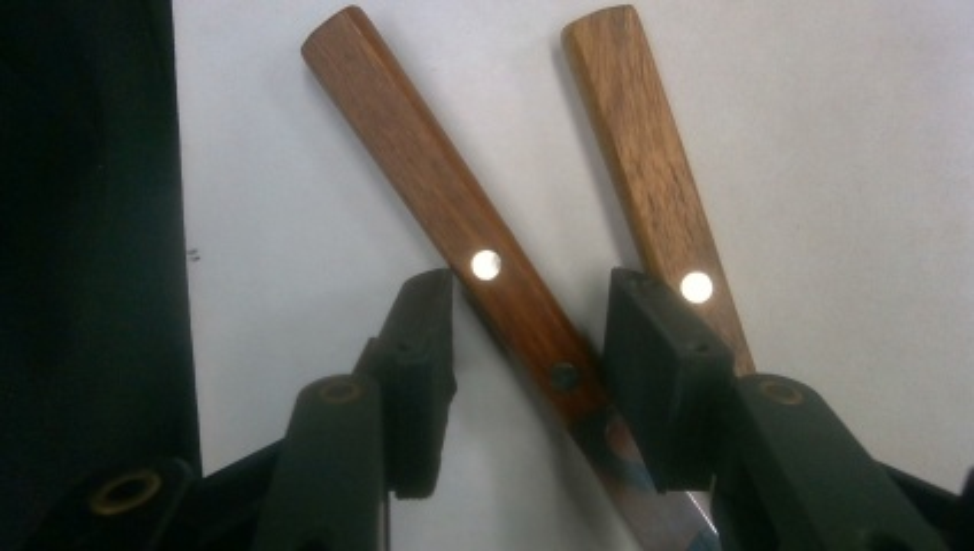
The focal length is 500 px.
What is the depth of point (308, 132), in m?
0.112
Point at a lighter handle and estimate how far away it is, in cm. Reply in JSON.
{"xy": [644, 150], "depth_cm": 10.1}
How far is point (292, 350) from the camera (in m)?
0.111
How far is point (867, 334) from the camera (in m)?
0.110
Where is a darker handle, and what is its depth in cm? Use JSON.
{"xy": [460, 230], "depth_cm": 10.1}
